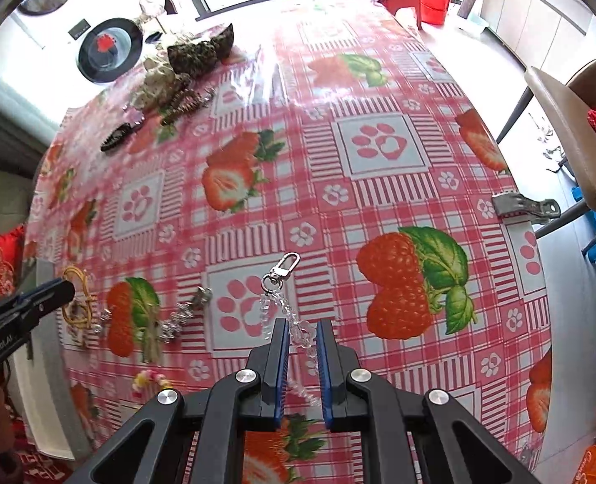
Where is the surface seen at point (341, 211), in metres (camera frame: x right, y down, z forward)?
(0.033, -0.023, 0.193)

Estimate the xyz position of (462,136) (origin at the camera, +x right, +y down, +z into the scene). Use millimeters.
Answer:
(158, -106, 197)

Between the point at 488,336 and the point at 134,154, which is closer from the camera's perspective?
the point at 488,336

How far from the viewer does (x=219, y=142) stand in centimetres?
24.4

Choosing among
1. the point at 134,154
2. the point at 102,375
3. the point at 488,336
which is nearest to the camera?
the point at 488,336

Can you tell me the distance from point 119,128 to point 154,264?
0.257m

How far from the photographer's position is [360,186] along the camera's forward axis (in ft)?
0.646

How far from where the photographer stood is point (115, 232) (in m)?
0.240

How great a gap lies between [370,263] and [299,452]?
152mm

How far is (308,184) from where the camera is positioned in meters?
0.205

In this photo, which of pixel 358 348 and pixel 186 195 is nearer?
pixel 358 348

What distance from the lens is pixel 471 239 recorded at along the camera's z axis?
16.7cm

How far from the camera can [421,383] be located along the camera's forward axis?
0.143m

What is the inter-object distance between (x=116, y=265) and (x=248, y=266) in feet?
0.528

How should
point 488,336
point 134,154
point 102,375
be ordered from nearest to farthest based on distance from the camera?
point 488,336
point 102,375
point 134,154

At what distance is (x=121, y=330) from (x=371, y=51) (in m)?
0.433

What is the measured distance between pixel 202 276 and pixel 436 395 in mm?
186

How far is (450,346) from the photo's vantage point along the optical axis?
0.483 ft

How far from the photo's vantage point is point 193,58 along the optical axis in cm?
28.1

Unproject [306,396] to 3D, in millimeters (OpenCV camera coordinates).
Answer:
(5, 107, 156)

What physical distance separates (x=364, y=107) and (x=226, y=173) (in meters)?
0.149

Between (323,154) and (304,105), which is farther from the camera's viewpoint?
(304,105)

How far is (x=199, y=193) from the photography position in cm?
22.7
